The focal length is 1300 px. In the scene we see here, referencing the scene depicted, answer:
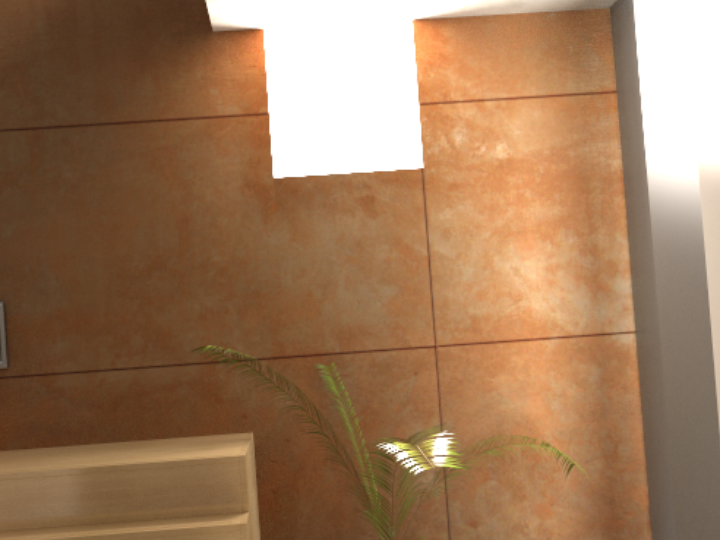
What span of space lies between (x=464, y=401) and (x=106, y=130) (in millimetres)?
1782

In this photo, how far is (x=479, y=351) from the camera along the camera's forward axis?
5171 mm

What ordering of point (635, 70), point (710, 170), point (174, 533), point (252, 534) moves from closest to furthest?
1. point (710, 170)
2. point (174, 533)
3. point (252, 534)
4. point (635, 70)

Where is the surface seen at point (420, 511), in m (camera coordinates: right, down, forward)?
(0.24, 0.96, 5.13)

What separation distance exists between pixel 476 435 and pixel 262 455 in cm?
85

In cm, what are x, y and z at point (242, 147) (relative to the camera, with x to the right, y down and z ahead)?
(-47, -49, 516)

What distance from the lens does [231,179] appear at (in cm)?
515

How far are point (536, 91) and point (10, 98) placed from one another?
2.09 m

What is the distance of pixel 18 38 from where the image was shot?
513 centimetres

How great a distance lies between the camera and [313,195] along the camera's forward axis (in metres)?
5.17

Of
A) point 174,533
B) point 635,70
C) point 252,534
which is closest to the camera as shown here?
point 174,533

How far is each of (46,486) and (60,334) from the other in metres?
1.12

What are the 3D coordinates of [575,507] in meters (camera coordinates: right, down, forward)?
(0.86, 0.94, 5.16)

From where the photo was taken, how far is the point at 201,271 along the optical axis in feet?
16.8

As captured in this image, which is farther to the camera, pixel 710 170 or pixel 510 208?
pixel 510 208

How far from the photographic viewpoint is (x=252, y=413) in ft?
16.8

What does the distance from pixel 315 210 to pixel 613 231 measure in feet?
3.94

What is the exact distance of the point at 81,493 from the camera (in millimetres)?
4074

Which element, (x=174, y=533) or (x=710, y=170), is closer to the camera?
(x=710, y=170)

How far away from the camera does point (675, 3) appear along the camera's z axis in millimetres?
4156

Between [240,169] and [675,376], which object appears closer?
[675,376]

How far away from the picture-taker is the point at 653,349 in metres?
4.96

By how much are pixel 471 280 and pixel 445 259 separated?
0.44ft
